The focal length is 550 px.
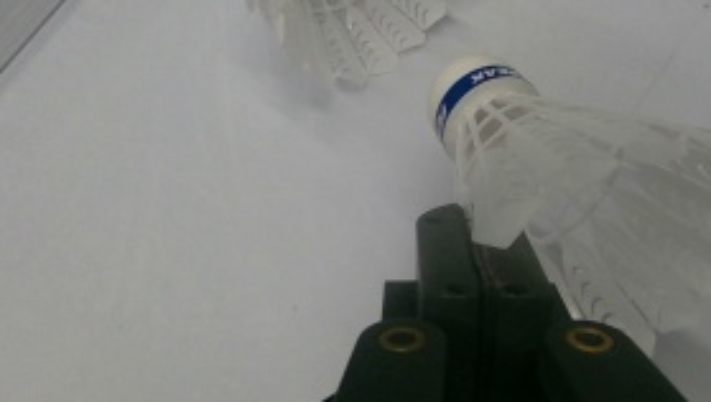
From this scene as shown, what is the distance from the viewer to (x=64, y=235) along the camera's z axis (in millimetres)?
219

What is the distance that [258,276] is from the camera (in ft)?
0.59

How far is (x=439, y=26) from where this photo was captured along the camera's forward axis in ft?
0.64

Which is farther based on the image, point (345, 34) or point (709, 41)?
point (345, 34)

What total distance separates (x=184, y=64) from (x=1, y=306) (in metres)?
0.11

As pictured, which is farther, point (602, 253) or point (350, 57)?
point (350, 57)

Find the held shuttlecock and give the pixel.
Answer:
(592, 184)

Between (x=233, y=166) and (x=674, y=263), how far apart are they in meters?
0.15

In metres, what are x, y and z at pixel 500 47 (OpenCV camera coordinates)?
(0.049, -0.051, 0.183)

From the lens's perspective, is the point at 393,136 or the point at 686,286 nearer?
the point at 686,286

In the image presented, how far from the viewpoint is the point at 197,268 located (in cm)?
19.1

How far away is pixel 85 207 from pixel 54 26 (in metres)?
0.10

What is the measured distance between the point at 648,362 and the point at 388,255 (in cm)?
10.6

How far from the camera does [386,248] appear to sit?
16.9cm

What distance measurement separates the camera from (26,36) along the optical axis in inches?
10.98

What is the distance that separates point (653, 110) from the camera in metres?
0.15

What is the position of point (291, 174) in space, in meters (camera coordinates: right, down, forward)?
(-0.021, -0.009, 0.192)

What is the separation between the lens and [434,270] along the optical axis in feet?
0.28
